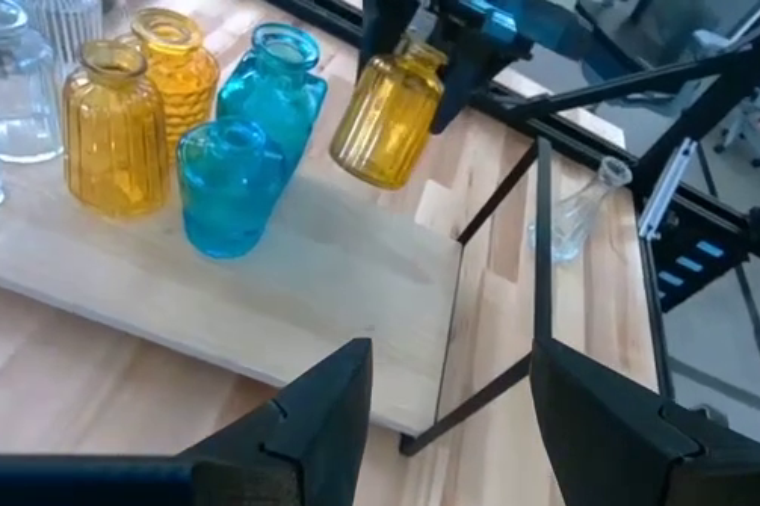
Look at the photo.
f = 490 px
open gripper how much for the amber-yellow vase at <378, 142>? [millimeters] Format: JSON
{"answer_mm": 54}

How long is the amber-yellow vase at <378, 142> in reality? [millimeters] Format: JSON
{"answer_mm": 96}

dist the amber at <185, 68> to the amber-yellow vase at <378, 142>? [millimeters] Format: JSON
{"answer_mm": 147}

